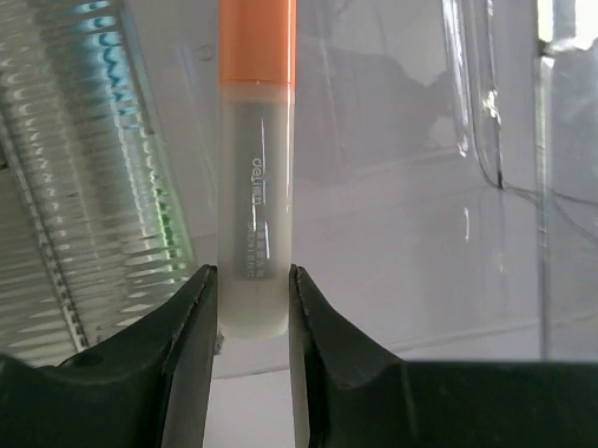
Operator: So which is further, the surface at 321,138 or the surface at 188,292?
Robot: surface at 321,138
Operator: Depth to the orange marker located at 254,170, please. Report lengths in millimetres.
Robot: 132
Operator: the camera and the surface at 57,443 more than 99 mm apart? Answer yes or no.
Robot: No.
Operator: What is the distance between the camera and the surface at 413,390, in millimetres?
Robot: 33
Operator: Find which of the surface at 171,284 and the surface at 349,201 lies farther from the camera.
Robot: surface at 349,201
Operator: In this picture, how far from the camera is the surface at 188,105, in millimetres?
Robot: 296
